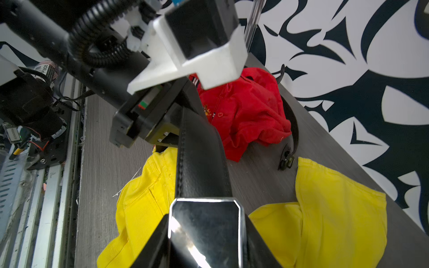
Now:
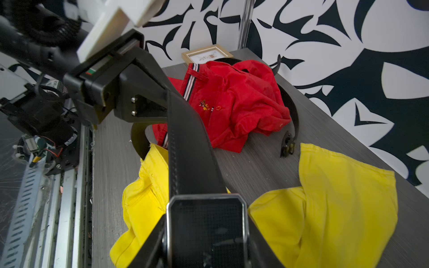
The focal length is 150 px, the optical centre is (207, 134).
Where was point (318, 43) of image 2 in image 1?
[323, 58]
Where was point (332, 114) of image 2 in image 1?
[329, 130]
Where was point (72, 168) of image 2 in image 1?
[59, 163]
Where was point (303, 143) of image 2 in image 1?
[300, 157]
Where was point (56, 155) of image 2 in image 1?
[41, 149]
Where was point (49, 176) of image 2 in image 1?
[31, 171]
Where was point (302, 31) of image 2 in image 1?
[308, 44]
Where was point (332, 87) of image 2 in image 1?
[332, 103]
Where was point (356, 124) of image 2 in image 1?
[352, 142]
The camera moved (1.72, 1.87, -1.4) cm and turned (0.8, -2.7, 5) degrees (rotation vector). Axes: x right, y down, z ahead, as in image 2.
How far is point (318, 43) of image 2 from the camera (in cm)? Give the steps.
Same point in image 1: (323, 58)
Lens distortion: small, but non-square pixels can throw off triangulation
Depth by eye: about 48.4 cm
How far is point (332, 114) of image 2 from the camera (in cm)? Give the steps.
Same point in image 1: (329, 130)
Lens distortion: small
Without the rotation = (329, 130) rotated by (-0.8, 2.7, -5) degrees = (340, 121)
Disparity in x = 340 - 332 = 8 px, too small to triangulate
Depth by eye: about 50.4 cm
